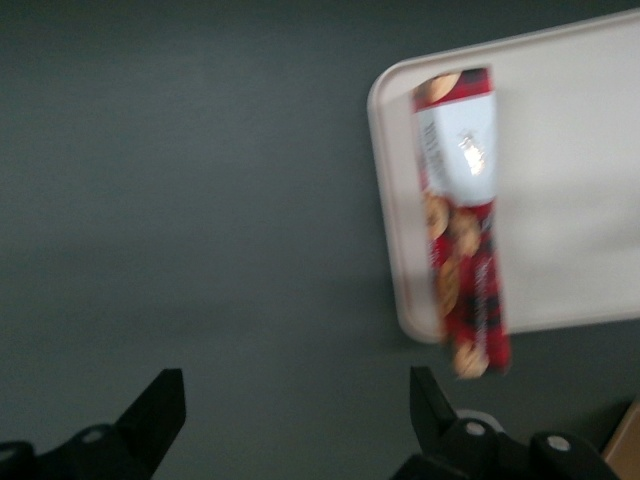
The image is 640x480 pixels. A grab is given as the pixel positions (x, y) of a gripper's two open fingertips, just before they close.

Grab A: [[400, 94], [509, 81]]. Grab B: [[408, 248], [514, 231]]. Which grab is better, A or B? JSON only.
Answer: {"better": "B", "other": "off_balance"}

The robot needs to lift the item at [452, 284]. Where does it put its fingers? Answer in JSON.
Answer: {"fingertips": [[419, 231], [499, 222]]}

